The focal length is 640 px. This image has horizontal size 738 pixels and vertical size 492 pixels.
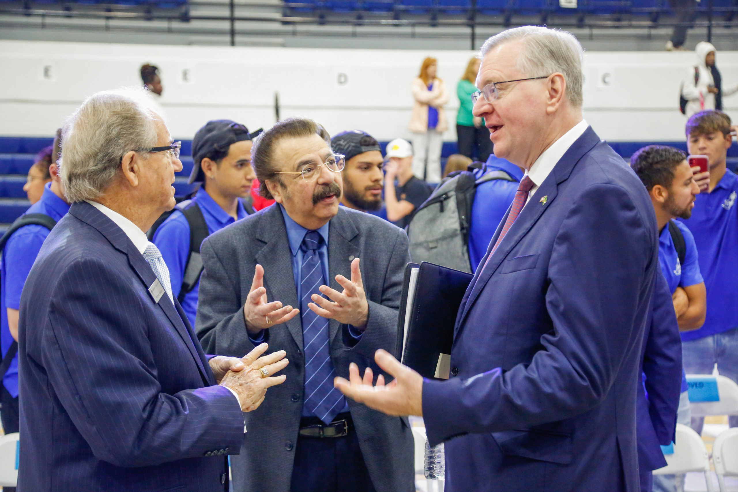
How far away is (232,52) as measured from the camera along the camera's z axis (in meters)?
9.78

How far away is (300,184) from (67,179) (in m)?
0.77

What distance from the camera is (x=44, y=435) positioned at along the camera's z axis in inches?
53.1

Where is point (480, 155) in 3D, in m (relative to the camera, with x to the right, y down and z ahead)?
(1.44, -1.17, 8.27)

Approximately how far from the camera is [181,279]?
9.08 feet

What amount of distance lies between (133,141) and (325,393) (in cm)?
93

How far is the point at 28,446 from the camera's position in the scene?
54.9 inches

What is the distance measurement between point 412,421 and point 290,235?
3046mm

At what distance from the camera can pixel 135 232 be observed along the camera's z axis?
1.53m

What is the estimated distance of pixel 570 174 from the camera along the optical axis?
1.38m

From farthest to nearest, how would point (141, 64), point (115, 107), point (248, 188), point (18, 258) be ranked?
point (141, 64) → point (248, 188) → point (18, 258) → point (115, 107)

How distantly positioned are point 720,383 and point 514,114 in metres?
2.38

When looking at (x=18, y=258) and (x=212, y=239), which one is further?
(x=18, y=258)

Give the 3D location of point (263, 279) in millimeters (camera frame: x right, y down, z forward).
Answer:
(-334, 105, 2020)

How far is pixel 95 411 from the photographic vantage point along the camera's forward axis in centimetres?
127

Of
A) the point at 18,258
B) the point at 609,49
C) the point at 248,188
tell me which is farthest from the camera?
the point at 609,49

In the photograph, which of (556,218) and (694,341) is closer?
(556,218)

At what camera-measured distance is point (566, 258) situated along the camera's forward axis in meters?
1.24

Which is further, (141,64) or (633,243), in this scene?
(141,64)

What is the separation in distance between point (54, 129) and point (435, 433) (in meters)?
9.81

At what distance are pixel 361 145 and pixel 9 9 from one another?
9.24 m

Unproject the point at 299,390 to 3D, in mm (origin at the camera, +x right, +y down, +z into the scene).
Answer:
(-210, 436, 1933)

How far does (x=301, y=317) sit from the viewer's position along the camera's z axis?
2.04 meters
